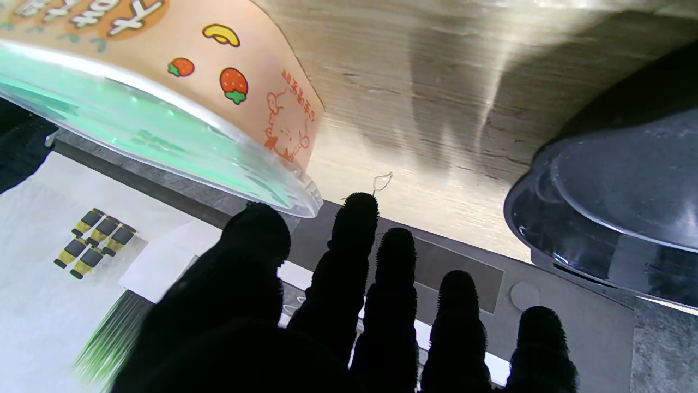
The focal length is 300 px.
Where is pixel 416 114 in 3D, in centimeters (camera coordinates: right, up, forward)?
(3.0, 4.2, 14.7)

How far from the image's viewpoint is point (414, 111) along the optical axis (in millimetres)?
145

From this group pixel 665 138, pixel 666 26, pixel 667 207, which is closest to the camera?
pixel 666 26

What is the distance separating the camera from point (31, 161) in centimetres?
17.5

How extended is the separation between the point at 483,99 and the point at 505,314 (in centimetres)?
33.9

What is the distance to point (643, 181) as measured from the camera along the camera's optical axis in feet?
0.42

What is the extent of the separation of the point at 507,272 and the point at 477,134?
31.1cm

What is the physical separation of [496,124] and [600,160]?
4.4 cm

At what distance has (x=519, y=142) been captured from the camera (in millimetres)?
139

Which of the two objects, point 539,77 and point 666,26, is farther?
point 539,77

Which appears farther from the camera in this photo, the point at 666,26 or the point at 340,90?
the point at 340,90

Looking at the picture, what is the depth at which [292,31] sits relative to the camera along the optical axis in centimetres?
12.3

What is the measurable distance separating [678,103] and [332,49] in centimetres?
11.0

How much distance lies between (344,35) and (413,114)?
5.1cm

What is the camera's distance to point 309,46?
5.02 inches

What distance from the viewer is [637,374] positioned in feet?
1.13

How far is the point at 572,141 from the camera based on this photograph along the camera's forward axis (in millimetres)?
86

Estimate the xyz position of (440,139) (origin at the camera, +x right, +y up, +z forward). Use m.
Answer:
(0.045, 0.032, 0.161)

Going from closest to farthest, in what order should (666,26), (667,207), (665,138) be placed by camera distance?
(666,26) < (665,138) < (667,207)

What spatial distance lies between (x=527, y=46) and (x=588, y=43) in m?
0.02

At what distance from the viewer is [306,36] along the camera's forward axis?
0.12 m

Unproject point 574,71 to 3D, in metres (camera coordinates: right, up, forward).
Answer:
(0.071, 0.042, 0.097)

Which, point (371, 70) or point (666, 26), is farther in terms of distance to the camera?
point (371, 70)
